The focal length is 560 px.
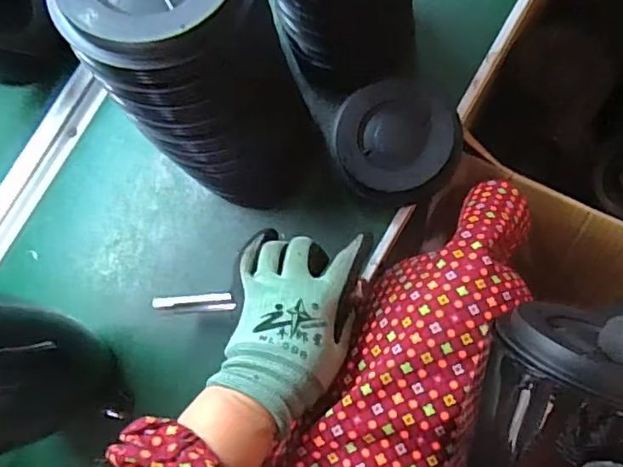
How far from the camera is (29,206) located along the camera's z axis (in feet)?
2.054

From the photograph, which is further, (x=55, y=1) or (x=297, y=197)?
(x=297, y=197)

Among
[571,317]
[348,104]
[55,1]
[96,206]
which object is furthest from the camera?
[96,206]

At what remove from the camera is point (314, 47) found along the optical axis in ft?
1.766

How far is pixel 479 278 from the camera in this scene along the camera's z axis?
397 mm

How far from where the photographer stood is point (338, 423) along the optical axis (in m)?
0.382

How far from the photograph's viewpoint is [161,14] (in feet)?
1.160

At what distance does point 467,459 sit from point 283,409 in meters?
0.128

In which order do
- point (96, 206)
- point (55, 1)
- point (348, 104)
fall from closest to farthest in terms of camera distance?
point (55, 1) < point (348, 104) < point (96, 206)

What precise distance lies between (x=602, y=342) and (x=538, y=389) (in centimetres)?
4.4

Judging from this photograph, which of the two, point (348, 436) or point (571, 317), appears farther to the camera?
point (348, 436)

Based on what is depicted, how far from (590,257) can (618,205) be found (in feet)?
0.807

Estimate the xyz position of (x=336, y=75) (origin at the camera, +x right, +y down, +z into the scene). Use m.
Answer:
(0.029, -0.150, 0.561)

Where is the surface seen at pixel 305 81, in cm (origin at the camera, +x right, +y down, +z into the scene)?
(-0.1, -14.6, 57.3)

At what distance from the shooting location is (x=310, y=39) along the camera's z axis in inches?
20.96

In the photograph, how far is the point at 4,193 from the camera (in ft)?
2.060

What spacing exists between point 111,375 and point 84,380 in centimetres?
2.4

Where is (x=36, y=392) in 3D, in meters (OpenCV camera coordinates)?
(-0.245, 0.149, 0.549)

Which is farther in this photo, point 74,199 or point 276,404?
point 74,199

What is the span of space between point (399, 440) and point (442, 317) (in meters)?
0.090

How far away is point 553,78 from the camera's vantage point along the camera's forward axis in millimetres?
624

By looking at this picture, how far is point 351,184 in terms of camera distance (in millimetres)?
533

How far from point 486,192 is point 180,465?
12.75 inches
